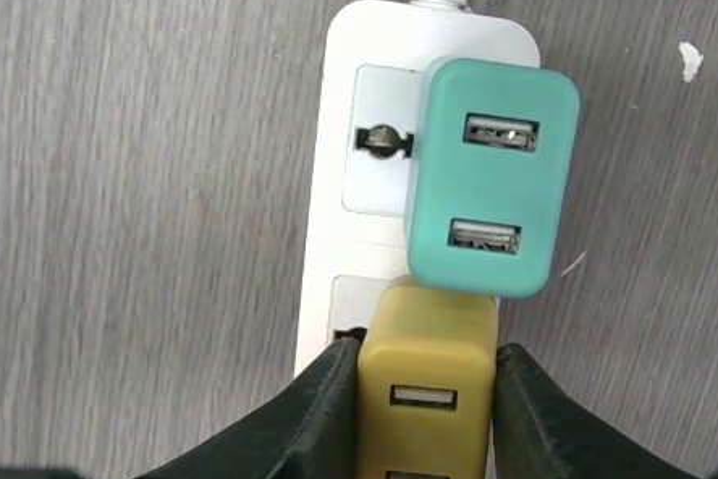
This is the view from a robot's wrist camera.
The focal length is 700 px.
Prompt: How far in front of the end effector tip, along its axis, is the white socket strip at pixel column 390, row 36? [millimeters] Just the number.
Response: 55

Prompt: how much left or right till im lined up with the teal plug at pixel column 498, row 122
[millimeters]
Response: right: 13

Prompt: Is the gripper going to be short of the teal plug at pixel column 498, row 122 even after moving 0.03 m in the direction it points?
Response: No.

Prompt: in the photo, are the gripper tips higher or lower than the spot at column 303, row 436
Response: Higher.

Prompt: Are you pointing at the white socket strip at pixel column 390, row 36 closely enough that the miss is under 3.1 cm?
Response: No.

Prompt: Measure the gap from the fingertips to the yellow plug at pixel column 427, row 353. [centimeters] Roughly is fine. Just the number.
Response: 3

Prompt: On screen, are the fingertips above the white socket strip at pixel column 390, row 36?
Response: No.

